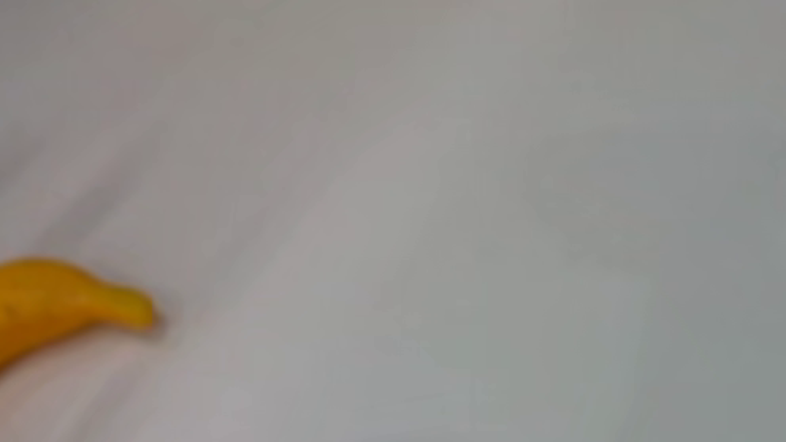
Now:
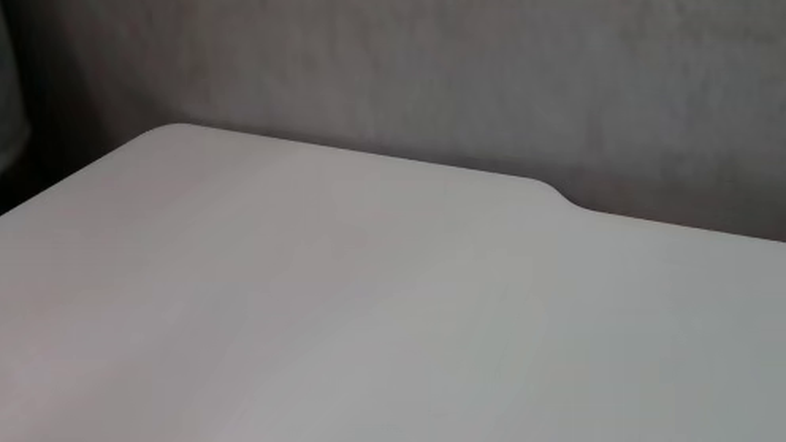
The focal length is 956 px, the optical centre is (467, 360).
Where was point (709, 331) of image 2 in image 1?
[662, 49]
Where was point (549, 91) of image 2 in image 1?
out of view
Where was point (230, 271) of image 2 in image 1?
[116, 12]
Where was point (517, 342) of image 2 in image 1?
[446, 81]
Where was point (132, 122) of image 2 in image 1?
out of view
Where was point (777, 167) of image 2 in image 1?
out of view
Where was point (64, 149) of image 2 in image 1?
out of view
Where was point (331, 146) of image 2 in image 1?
out of view
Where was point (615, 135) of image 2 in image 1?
out of view
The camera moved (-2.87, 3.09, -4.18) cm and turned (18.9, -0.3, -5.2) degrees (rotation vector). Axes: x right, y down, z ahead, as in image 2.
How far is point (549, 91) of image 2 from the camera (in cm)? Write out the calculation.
Match in image 1: out of view, so can't triangulate
Depth by eye ≈ 60.5 cm
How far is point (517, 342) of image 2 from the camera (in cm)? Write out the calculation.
Match in image 1: (446, 81)
Lens distortion: small
Without the rotation = (446, 81) rotated by (-18.9, 0.3, 5.2) degrees = (462, 403)
Parallax in y = 403 - 342 = 61 px
Pixels from centre = 403 - 360 = 43 px
Depth = (focal length × move down - pixels from centre × move ahead) / parallax = (956 × 3.09 - 43 × (-4.18)) / 61 = (2954.04 - (-179.74)) / 61 = 3133.78 / 61 = 51.4 cm
